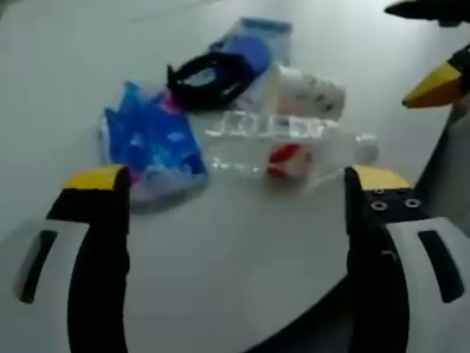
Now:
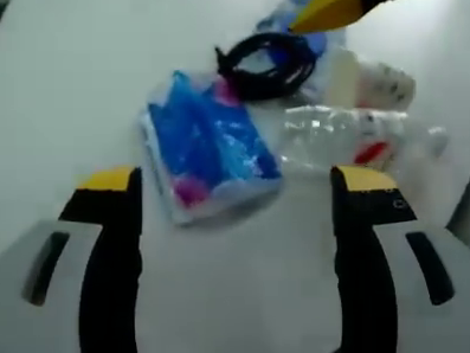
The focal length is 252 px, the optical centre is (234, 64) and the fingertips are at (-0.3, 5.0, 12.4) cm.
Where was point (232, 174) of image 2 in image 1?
[167, 170]
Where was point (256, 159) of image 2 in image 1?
[188, 158]
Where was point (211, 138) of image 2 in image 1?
[152, 139]
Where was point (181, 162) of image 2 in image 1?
[125, 159]
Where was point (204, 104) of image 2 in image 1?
[149, 111]
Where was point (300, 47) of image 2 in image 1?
[241, 65]
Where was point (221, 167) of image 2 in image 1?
[159, 164]
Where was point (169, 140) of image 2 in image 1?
[118, 140]
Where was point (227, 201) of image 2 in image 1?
[161, 192]
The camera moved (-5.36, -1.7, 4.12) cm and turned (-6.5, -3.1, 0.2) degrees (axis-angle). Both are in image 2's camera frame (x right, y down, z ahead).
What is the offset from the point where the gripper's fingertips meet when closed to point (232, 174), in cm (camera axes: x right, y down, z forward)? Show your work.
Same point in image 1: (167, 170)
Lens distortion: too large to triangulate
Depth by eye ≈ 16.8 cm
Right of the camera ≈ -0.2 cm
Down from the camera ≈ 7.9 cm
Offset = (right, down, depth) - fingertips = (-0.2, 7.9, 16.8) - (-0.3, 5.0, 12.4) = (0.1, 2.9, 4.4) cm
Between the fingers? no
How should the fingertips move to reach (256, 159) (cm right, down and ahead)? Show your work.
Same point in image 1: (188, 158)
Lens distortion: too large to triangulate
Depth by eye ≈ 21.2 cm
Right of the camera ≈ 1.9 cm
Down from the camera ≈ 8.4 cm
Offset = (right, down, depth) - fingertips = (1.9, 8.4, 21.2) - (-0.3, 5.0, 12.4) = (2.2, 3.4, 8.8) cm
Between the fingers? no
